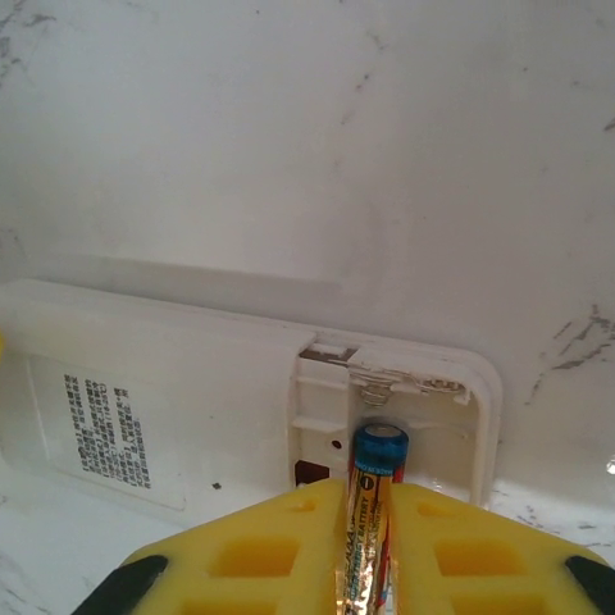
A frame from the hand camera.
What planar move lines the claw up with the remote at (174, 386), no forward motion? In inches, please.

1.5 inches to the left, 0.6 inches up

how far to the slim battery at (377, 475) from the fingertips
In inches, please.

approximately 0.2 inches

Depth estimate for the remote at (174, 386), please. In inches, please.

approximately 4.0 inches

